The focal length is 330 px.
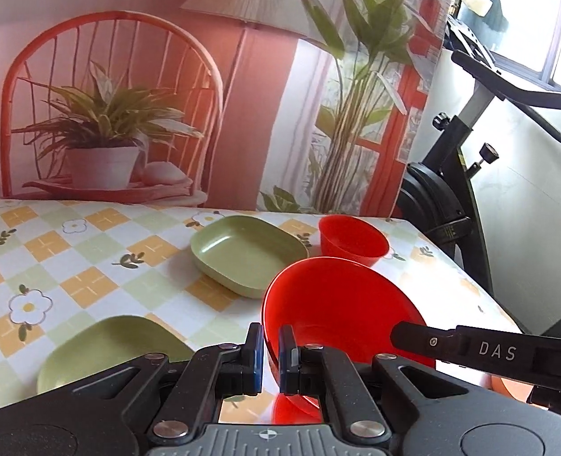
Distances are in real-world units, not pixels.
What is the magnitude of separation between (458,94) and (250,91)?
2.839ft

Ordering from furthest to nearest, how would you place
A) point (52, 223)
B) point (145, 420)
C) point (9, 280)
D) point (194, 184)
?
point (194, 184), point (52, 223), point (9, 280), point (145, 420)

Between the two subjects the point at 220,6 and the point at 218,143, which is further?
the point at 218,143

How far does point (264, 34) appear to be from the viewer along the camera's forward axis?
0.52m

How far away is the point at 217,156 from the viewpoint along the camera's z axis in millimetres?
641

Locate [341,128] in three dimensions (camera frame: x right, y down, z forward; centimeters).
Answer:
(13.5, -22.0, 70.6)

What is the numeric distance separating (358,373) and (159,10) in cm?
54.6

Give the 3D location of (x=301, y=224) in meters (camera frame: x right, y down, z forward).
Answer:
(0.038, -0.007, 0.597)

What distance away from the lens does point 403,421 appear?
0.07 meters

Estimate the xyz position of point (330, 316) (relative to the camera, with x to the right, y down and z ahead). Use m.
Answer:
(0.034, 0.059, 0.219)

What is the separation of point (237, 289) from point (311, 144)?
422 millimetres

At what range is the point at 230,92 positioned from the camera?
56.5 centimetres

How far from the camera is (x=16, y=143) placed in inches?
16.92

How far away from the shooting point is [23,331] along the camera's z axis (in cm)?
26.4

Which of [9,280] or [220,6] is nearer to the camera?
[9,280]

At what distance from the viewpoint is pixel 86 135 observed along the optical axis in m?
0.50

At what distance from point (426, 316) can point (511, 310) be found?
0.73 m

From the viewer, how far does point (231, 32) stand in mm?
492

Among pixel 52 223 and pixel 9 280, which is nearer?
pixel 9 280

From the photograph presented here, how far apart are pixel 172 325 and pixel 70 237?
0.714 ft

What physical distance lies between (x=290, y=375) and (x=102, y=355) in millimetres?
257

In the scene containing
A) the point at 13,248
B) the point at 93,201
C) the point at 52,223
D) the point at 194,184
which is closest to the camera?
the point at 13,248

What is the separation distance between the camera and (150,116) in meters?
0.53
